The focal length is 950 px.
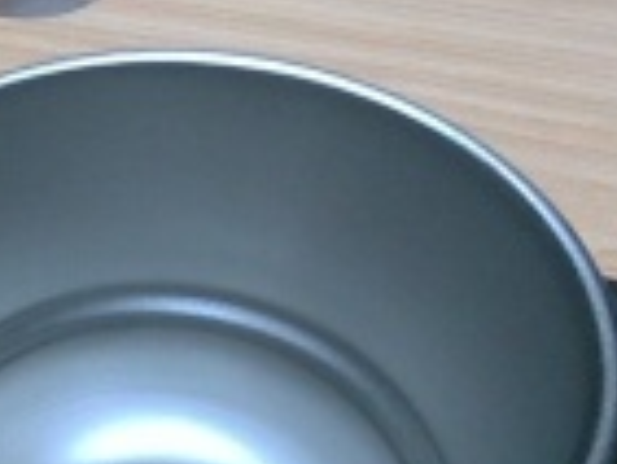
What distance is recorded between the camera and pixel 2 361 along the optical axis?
0.390 ft

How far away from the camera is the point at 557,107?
280 millimetres

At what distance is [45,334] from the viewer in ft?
0.40

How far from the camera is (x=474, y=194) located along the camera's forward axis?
0.10 metres

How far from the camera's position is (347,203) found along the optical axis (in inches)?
4.48

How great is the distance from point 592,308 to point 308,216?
37 millimetres

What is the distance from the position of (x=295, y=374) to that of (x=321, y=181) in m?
0.03

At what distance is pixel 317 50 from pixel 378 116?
186 mm

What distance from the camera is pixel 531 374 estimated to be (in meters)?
0.10

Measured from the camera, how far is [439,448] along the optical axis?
11.1 cm

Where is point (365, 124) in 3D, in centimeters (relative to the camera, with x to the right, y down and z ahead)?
(0.5, -1.2, 10.9)

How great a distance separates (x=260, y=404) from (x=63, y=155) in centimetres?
4.5

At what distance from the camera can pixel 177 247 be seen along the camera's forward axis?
124mm

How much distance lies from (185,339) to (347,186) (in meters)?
0.03

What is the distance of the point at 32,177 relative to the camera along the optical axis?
10.9 centimetres

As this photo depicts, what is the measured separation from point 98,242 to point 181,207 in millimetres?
12

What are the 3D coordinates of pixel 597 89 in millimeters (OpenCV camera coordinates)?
(76, -38, 289)

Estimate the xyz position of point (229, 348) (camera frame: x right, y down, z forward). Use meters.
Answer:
(-0.011, 0.016, 0.129)
